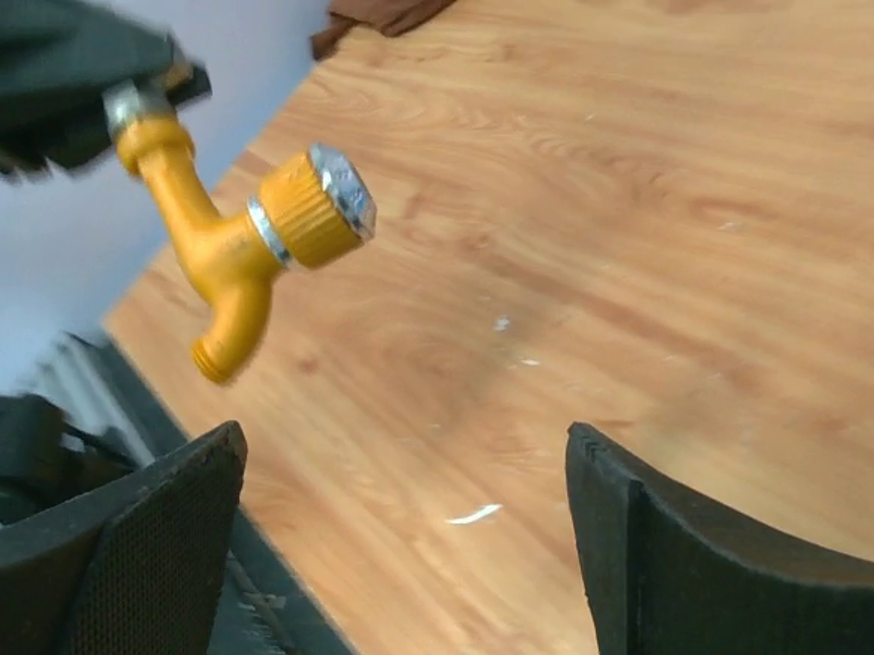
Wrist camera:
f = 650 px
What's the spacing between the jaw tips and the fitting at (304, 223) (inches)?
3.9 in.

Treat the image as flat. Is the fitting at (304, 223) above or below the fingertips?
Above.

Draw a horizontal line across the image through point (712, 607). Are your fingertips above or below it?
Above.

